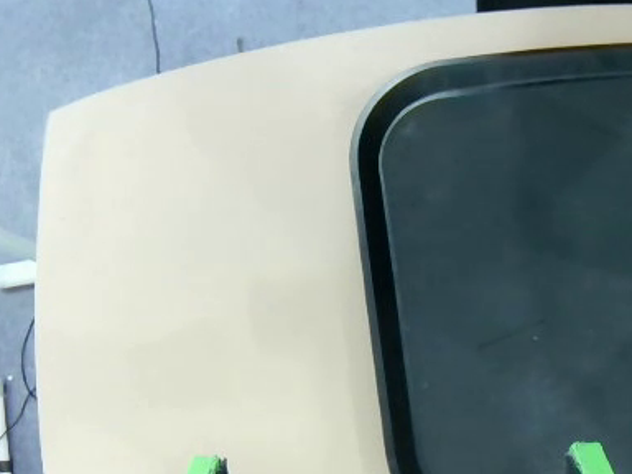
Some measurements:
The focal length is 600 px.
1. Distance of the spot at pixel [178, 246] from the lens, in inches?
13.6 in
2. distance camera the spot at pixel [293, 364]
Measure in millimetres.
311 mm
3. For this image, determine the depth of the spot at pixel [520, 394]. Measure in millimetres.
277 mm
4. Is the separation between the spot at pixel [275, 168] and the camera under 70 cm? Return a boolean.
True
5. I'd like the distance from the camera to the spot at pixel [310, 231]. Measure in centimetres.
32.9 cm
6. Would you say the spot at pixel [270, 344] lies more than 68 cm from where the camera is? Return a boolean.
False
